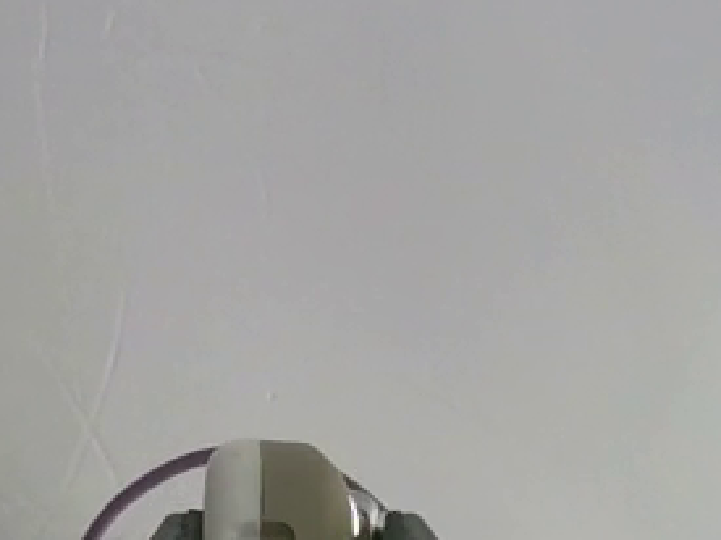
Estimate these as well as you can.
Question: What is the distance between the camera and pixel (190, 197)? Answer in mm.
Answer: 782 millimetres.

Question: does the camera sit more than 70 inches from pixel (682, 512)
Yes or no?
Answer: No.

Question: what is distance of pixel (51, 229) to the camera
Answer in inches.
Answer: 30.0 inches.

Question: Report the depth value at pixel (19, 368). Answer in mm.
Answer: 755 millimetres.

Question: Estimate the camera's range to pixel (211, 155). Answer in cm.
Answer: 78.5 centimetres.

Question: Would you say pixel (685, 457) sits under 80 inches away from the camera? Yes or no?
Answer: Yes.

